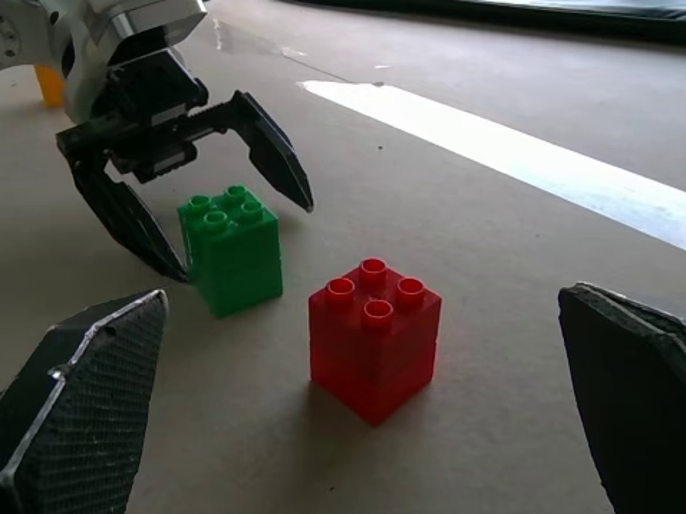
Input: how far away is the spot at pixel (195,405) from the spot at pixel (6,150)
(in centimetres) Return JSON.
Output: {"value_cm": 26.6}
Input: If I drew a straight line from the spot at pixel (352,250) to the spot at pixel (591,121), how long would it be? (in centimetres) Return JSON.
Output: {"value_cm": 21.9}
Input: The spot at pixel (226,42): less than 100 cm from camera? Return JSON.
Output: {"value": true}
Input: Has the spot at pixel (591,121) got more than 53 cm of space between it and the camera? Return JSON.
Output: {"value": false}
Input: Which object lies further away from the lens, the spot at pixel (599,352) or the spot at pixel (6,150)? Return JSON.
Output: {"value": "spot at pixel (6,150)"}
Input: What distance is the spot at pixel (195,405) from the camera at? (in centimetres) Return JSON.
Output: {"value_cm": 18.6}
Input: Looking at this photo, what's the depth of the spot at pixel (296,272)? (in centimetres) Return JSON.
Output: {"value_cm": 24.6}
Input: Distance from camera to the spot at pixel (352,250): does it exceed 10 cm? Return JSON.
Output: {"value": true}
